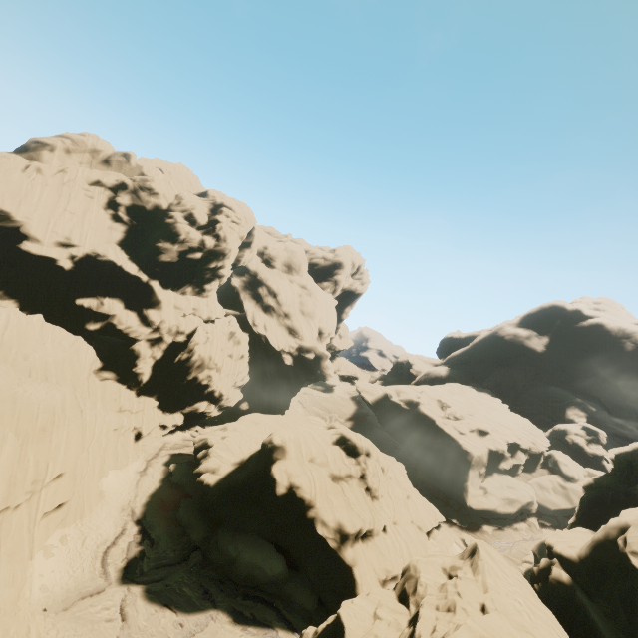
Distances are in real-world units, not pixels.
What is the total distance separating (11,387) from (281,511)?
24.9 metres

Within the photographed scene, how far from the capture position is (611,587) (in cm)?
2028

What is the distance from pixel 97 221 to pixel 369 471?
159 ft

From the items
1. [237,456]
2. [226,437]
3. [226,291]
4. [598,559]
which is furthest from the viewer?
[226,291]

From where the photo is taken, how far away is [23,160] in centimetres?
4391

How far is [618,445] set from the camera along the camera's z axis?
206 feet

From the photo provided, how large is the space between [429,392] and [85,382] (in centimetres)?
5874

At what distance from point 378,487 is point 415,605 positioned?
13.4 m

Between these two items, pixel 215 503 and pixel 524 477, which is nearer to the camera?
pixel 215 503

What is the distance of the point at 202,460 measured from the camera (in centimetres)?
3378

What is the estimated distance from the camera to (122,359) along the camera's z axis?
42.5 metres

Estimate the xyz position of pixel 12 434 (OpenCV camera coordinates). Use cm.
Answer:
(-2072, 778, 2156)

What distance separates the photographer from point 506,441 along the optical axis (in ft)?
180

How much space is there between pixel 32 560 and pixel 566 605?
36970 mm

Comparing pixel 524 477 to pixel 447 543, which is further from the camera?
pixel 524 477

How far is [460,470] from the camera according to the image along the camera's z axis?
168 feet

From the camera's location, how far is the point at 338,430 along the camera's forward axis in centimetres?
3512

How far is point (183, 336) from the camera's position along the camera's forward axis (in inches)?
1821

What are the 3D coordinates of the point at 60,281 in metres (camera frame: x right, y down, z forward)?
(-33.48, -4.84, 41.28)

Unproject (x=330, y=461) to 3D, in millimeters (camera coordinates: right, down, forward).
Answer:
(1087, 13471, 30250)

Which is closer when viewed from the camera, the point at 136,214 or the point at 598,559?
the point at 598,559

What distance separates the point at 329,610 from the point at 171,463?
24513 millimetres

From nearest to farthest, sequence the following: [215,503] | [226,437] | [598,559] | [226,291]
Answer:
[598,559], [215,503], [226,437], [226,291]
